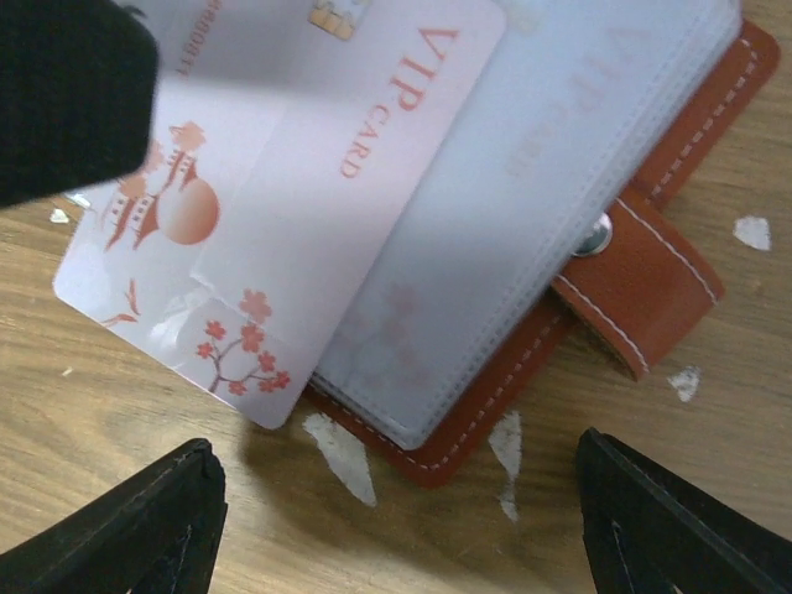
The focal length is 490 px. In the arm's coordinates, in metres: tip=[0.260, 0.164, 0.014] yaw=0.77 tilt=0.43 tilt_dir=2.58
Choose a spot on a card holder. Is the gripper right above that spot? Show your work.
Card holder: pixel (746, 67)
Spot straight below the gripper: (400, 463)
Error right in the image ~ 0.063 m
Error up in the image ~ 0.074 m
Image right, in the arm's axes = (cos(yaw), sin(yaw)) = (cos(0.77), sin(0.77)) = (0.718, 0.696)
Image up, in the arm's axes = (-sin(yaw), cos(yaw)) = (-0.696, 0.718)
Move = error right * image right + error up * image up = 0.063 * (0.718, 0.696) + 0.074 * (-0.696, 0.718) = (-0.006, 0.097) m
Target = tip + move = (0.260, 0.164) + (-0.006, 0.097) = (0.254, 0.261) m
Distance to move = sqrt((-0.006)**2 + 0.097**2) = 0.097 m
Lined up (within 0.02 m)? 0.097 >= 0.02, so no
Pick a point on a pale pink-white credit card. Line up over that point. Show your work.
Pale pink-white credit card: pixel (306, 111)
Spot straight below the gripper: (400, 463)
Error right in the image ~ -0.014 m
Error up in the image ~ 0.067 m
Image right, in the arm's axes = (cos(yaw), sin(yaw)) = (cos(0.77), sin(0.77)) = (0.718, 0.696)
Image up, in the arm's axes = (-sin(yaw), cos(yaw)) = (-0.696, 0.718)
Move = error right * image right + error up * image up = -0.014 * (0.718, 0.696) + 0.067 * (-0.696, 0.718) = (-0.057, 0.038) m
Target = tip + move = (0.260, 0.164) + (-0.057, 0.038) = (0.203, 0.202) m
Distance to move = sqrt((-0.057)**2 + 0.038**2) = 0.069 m
Lined up already (within 0.02 m)? 0.069 >= 0.02, so no
